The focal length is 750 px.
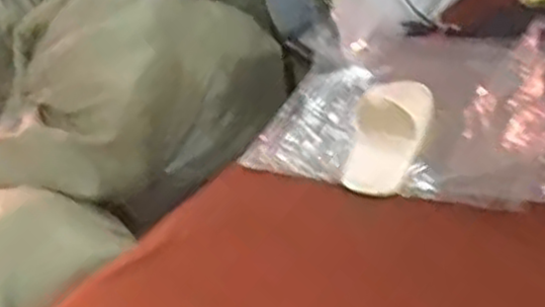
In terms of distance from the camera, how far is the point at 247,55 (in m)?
2.26

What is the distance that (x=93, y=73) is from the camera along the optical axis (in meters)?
2.08

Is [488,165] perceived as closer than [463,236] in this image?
No

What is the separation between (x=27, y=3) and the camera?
248.3cm

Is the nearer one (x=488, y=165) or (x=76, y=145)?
(x=488, y=165)

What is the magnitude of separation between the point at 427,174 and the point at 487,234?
0.14 meters

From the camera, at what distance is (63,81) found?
207.5 centimetres

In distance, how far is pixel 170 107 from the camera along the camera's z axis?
2.14 meters

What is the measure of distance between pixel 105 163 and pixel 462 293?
4.506 feet

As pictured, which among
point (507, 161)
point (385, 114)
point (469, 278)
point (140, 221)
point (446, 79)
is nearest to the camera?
point (469, 278)

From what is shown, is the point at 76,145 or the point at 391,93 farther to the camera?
the point at 76,145

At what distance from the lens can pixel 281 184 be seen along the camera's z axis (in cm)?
95.3

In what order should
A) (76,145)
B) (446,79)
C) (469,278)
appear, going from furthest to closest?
(76,145)
(446,79)
(469,278)

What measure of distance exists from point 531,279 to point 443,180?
0.20 metres

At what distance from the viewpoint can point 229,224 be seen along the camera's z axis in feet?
2.95

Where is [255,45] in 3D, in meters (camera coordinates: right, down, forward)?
(-0.049, -0.319, 2.279)

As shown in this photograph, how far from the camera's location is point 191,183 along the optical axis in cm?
217.2

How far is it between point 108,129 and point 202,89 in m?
0.29

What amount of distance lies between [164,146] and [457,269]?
1451mm

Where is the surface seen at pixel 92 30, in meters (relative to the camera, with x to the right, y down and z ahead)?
(-0.475, -0.321, 2.048)

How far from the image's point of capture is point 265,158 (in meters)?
1.04

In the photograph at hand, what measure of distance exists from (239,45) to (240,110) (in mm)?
205

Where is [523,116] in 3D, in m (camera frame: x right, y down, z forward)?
(0.301, -0.044, 0.896)
